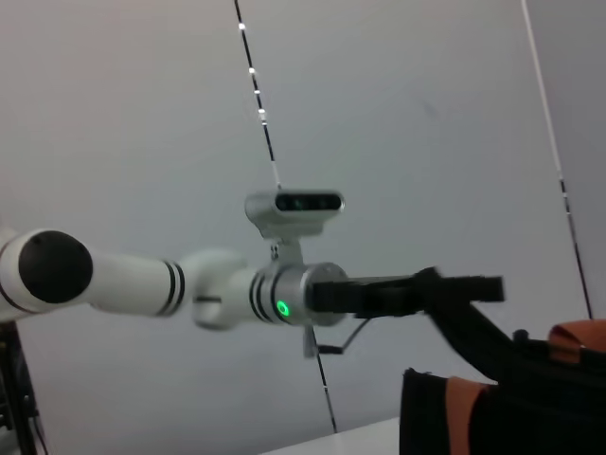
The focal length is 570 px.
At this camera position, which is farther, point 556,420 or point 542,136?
point 542,136

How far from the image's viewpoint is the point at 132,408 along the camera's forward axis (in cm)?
81.8

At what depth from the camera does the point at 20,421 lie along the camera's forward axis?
63.23 inches

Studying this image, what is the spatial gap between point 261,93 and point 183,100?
109 millimetres

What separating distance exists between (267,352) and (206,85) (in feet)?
1.267

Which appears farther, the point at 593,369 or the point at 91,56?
the point at 91,56

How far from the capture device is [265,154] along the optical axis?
0.809 meters

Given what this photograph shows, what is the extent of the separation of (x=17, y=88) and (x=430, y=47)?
22.46 inches

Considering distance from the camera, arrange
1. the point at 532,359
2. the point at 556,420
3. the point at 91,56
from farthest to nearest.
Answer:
the point at 91,56
the point at 532,359
the point at 556,420

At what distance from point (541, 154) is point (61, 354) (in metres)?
0.740

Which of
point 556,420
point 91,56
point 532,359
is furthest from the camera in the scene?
point 91,56

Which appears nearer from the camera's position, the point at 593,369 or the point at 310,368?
the point at 593,369

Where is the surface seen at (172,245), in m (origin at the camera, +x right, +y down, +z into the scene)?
(-0.192, 0.024, 0.806)

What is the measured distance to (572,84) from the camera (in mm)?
804

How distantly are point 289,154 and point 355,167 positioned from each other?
97 mm

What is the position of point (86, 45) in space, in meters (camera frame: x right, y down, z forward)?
(-0.301, -0.247, 0.782)

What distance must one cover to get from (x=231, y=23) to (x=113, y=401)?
555 mm

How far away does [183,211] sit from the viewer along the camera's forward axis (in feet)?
2.637

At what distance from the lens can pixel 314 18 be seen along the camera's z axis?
2.664 ft

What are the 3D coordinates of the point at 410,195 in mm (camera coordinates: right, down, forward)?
(146, -48, 830)

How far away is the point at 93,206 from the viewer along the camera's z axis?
2.602ft

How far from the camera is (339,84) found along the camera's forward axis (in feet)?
2.676

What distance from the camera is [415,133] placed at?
826 millimetres
